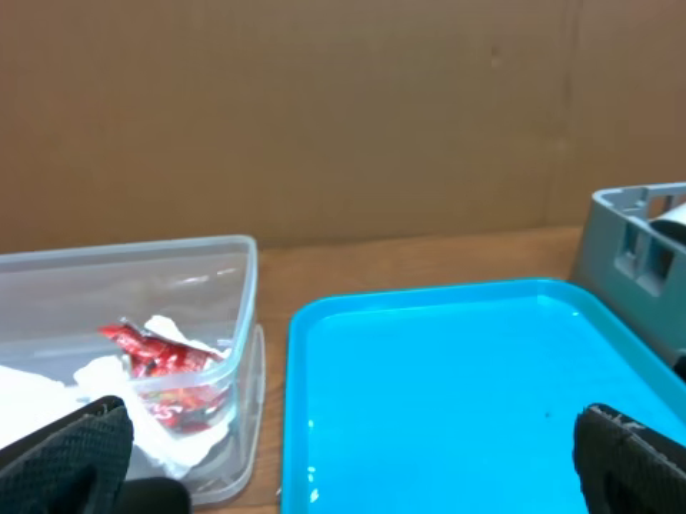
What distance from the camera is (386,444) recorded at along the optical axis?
33.3cm

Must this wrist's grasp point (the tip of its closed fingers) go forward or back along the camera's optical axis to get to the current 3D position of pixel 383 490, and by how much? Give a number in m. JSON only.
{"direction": "forward", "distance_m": 0.206}

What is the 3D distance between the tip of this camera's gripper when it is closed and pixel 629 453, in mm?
50

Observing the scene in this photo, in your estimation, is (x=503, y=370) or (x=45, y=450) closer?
(x=45, y=450)

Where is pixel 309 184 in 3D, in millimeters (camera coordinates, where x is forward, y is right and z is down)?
(601, -43, -93)

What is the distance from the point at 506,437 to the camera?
330mm

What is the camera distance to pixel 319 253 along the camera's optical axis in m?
0.616

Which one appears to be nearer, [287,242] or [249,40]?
[249,40]

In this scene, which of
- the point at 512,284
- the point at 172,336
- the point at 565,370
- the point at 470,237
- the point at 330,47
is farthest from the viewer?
the point at 470,237

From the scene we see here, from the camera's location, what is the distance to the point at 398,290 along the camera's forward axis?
0.487m

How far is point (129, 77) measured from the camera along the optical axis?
537mm

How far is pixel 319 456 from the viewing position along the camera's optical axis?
0.328m

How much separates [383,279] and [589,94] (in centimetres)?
34.5

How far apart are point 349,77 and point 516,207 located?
28.5 centimetres

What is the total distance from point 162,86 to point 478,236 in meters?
0.441

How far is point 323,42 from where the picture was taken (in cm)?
52.3

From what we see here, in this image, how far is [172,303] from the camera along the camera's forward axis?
43.6 cm

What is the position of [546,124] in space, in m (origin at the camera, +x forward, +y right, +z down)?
(0.580, 0.259, -0.168)

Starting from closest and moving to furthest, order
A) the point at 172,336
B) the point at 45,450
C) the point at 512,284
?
the point at 45,450
the point at 172,336
the point at 512,284

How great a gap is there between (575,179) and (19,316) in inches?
25.85

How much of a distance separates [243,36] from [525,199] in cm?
41.0

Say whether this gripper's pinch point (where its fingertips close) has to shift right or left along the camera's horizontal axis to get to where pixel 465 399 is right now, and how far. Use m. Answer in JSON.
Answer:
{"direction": "right", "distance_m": 0.096}

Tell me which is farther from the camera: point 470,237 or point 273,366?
point 470,237

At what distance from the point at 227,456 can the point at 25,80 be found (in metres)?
0.496

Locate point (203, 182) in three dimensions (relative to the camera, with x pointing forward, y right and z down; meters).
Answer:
(0.596, -0.177, -0.095)

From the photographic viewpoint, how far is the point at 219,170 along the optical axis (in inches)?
23.21

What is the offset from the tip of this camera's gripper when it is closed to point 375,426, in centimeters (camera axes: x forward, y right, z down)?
(25.5, 2.3, 9.4)
